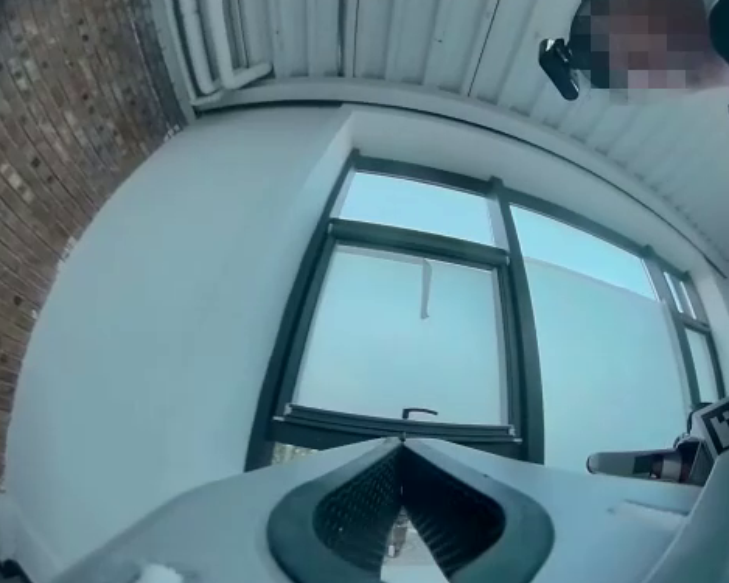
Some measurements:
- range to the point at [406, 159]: 139 cm
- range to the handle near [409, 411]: 71 cm
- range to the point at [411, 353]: 83 cm
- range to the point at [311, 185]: 84 cm
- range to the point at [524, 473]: 5 cm
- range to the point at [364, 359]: 82 cm
